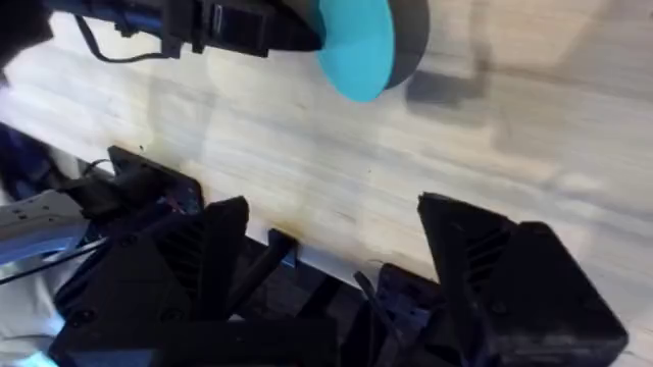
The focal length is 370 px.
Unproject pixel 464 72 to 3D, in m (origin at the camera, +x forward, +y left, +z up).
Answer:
(0.302, -0.108, 0.085)

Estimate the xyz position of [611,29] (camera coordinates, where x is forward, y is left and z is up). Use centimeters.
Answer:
(24.4, -18.4, 9.8)

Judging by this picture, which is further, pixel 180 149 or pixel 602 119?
pixel 180 149

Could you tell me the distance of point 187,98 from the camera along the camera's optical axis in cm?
48.5

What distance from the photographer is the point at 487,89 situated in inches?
11.77

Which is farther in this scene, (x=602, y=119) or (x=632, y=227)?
(x=632, y=227)

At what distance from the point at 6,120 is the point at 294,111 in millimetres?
777

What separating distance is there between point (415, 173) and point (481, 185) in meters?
0.061

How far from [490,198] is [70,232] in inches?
18.44

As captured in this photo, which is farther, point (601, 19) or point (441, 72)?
point (441, 72)

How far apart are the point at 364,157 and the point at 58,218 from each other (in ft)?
1.199

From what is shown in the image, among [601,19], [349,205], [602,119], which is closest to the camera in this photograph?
[601,19]

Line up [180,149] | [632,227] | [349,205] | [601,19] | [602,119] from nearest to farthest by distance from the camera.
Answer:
[601,19] → [602,119] → [632,227] → [349,205] → [180,149]

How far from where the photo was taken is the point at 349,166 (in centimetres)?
40.6

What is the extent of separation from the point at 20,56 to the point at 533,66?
790mm

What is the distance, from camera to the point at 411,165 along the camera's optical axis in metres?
0.366

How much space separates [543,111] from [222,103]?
1.125ft

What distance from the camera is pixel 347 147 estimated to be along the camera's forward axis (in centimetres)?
39.5

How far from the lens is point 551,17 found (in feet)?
0.842

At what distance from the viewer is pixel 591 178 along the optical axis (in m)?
0.291

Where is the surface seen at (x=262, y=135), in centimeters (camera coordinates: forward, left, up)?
(44.8, 8.2, 5.2)

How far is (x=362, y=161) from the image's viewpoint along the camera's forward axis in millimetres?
394

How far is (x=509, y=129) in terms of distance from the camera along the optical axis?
0.305 m
